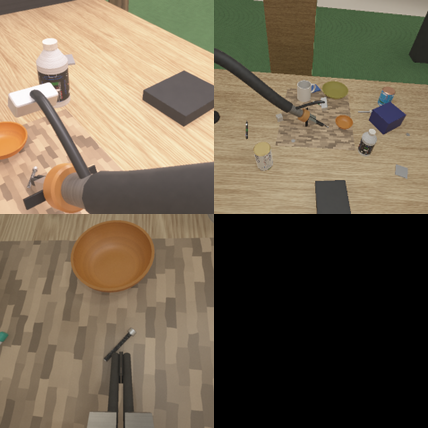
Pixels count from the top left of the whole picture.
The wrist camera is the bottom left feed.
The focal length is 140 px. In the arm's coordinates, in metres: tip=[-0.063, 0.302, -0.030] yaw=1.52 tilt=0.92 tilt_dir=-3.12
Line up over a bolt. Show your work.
Bolt: pixel (121, 343)
Spot straight below the gripper: (121, 356)
Offset right in the picture ≈ -0.001 m
Offset up in the picture ≈ 0.013 m
Picture right, in the arm's axes = (cos(yaw), sin(yaw)) = (cos(1.52), sin(1.52)) = (0.051, 0.999)
Picture up, in the arm's axes = (-sin(yaw), cos(yaw)) = (-0.999, 0.051)
Move = offset right * picture right + offset up * picture up = -0.001 * (0.051, 0.999) + 0.013 * (-0.999, 0.051) = (-0.013, 0.000) m
New position = tip + move = (-0.063, 0.302) + (-0.013, 0.000) = (-0.076, 0.302) m
Length of the move = sqrt((-0.013)^2 + 0.000^2) = 0.013 m
Lined up already (within 0.02 m)? 0.013 < 0.02, so yes
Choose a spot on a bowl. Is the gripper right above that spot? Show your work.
Bowl: pixel (112, 256)
Spot straight below the gripper: (121, 356)
Offset right in the picture ≈ -0.013 m
Offset up in the picture ≈ 0.127 m
Picture right, in the arm's axes = (cos(yaw), sin(yaw)) = (cos(1.52), sin(1.52)) = (0.051, 0.999)
Picture up, in the arm's axes = (-sin(yaw), cos(yaw)) = (-0.999, 0.051)
Move = offset right * picture right + offset up * picture up = -0.013 * (0.051, 0.999) + 0.127 * (-0.999, 0.051) = (-0.128, -0.007) m
New position = tip + move = (-0.063, 0.302) + (-0.128, -0.007) = (-0.191, 0.295) m
Length of the move = sqrt((-0.128)^2 + (-0.007)^2) = 0.128 m
Lined up (within 0.02 m)? 0.128 >= 0.02, so no
